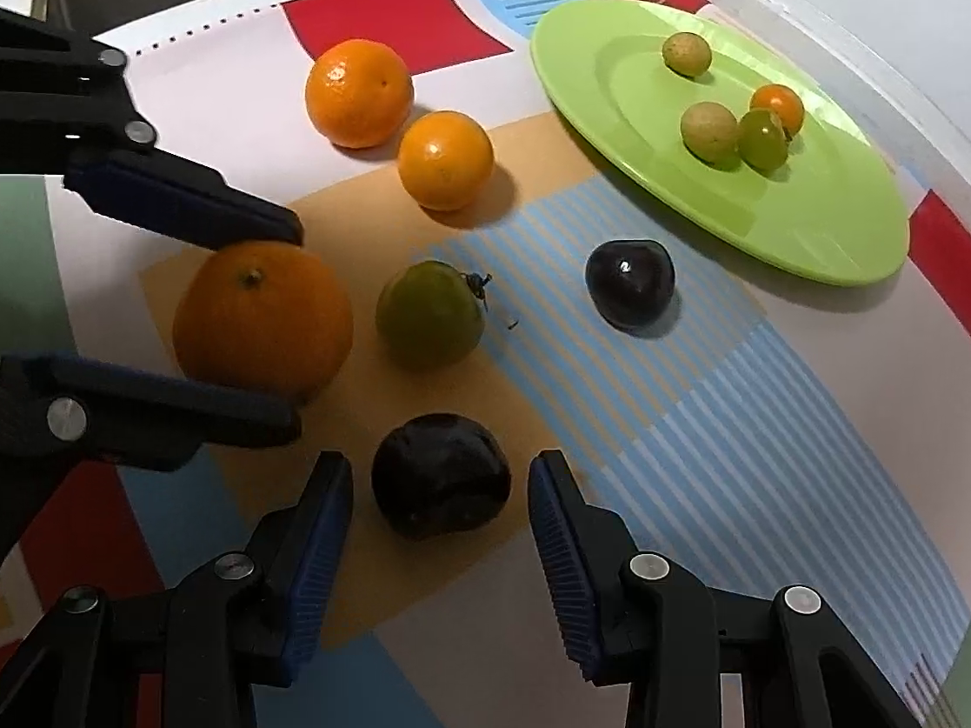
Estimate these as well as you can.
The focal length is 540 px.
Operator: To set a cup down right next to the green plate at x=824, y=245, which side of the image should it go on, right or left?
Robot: Right
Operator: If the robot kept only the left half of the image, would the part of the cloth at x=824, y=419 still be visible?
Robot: No
